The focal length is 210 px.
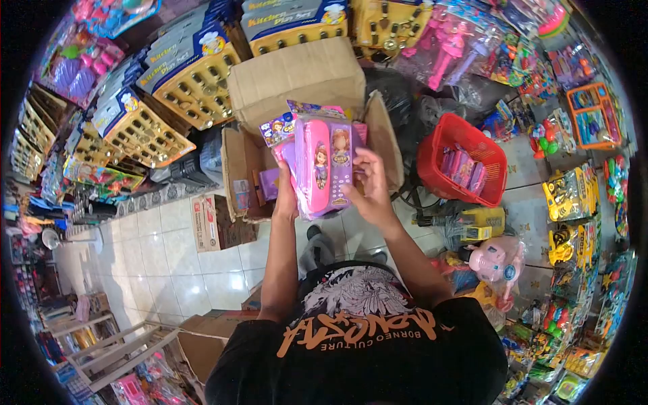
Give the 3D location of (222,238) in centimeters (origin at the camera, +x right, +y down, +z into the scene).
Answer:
(-51.0, 17.3, 93.9)

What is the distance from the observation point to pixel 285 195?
0.390 metres

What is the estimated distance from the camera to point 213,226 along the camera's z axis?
0.910 meters

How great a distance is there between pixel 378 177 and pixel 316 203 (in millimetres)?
116

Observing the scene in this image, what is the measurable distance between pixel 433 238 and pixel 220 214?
1.445 meters

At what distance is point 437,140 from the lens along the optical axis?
66.5cm

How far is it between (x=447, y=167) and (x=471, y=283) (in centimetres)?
84.0

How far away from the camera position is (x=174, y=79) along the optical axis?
1.323ft

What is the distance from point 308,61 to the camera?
1.616 feet

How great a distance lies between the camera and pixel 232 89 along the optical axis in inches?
19.64

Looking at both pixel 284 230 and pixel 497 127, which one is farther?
pixel 497 127

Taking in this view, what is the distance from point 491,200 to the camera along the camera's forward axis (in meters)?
0.748

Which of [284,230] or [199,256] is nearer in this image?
[284,230]

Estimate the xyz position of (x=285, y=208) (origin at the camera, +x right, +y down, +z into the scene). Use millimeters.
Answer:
(-77, 10, 407)

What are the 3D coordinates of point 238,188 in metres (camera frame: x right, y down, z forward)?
(-0.242, -0.041, 0.548)

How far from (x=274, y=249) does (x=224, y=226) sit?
2.234 ft

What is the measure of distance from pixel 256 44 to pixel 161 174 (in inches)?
46.13

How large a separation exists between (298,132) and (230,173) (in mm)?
298

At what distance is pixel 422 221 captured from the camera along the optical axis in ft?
4.405

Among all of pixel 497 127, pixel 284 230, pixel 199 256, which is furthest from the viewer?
pixel 199 256

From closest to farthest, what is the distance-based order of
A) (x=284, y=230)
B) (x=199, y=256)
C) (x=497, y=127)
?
(x=284, y=230)
(x=497, y=127)
(x=199, y=256)

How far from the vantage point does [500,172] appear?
69.8 cm
